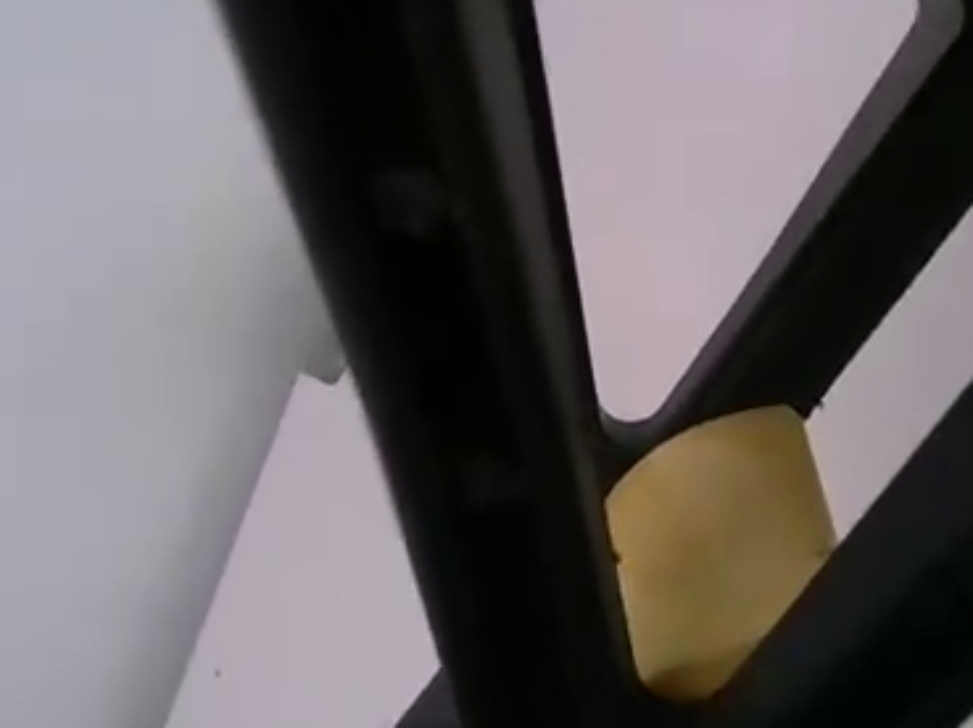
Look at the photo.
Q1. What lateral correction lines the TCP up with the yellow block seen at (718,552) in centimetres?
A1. Right: 0.6 centimeters

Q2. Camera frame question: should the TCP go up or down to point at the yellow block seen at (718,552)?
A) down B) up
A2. B

